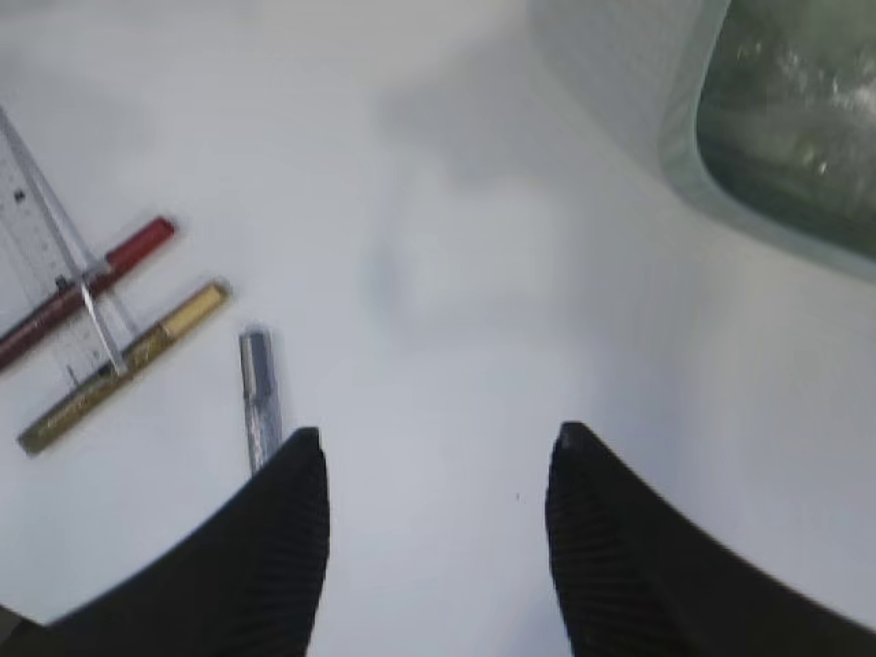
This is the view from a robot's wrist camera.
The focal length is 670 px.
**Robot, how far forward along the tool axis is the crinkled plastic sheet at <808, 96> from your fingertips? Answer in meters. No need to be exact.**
0.22

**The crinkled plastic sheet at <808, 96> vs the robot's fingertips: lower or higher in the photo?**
higher

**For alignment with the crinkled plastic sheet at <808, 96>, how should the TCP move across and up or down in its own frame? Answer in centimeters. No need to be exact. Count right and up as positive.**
+18, +3

